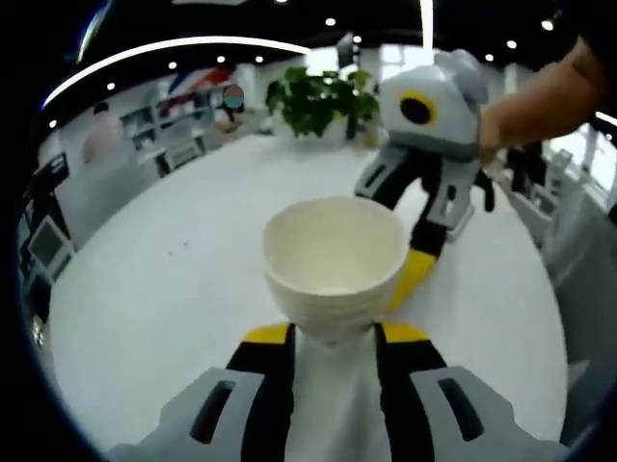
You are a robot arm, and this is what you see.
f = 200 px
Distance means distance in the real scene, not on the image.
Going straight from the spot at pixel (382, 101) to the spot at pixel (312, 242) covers 0.120 m.
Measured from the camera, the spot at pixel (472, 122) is 0.099 m away.
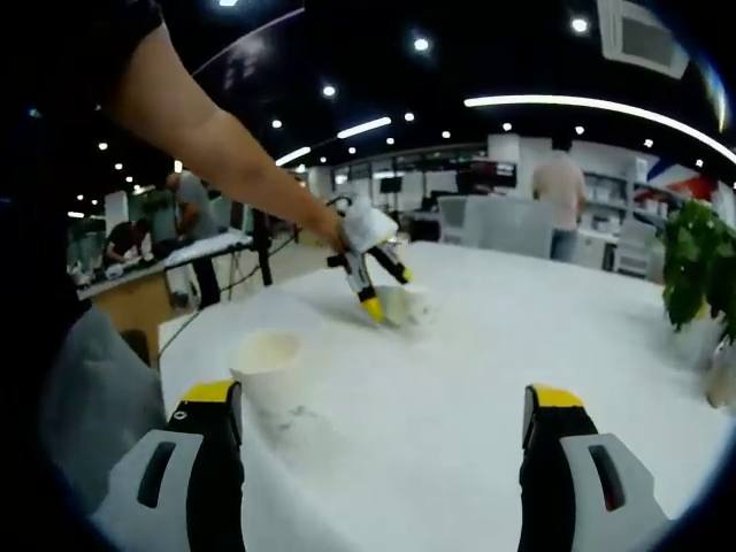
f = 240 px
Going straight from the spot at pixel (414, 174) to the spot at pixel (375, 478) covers 6.190 m.
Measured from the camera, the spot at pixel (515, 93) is 2.435 m away.
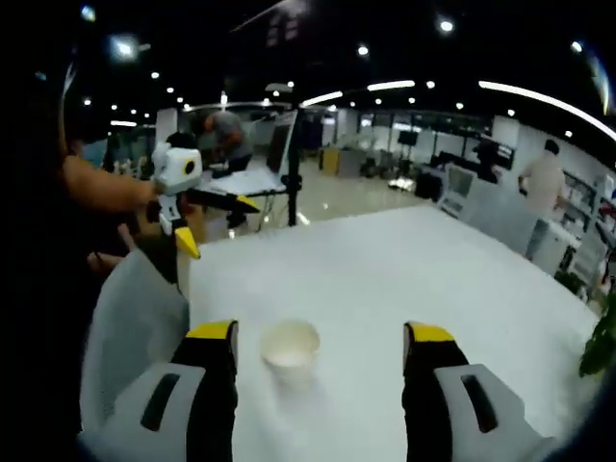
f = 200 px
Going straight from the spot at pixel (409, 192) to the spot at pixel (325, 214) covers 2.681 m.
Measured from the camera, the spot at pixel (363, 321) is 0.363 m away.
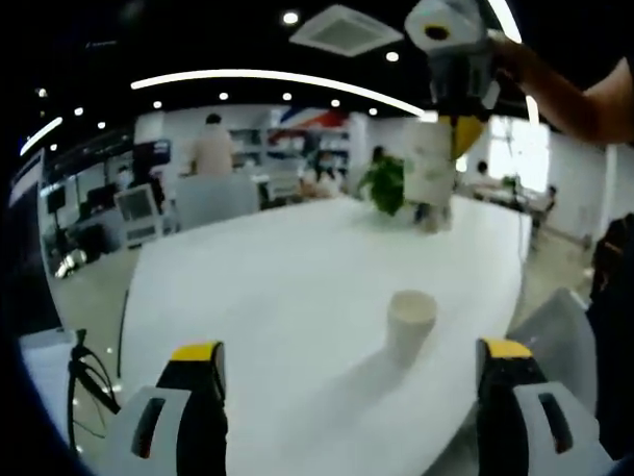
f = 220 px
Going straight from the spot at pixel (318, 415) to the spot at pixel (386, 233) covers 0.722 m.
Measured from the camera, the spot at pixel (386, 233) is 0.842 m away.
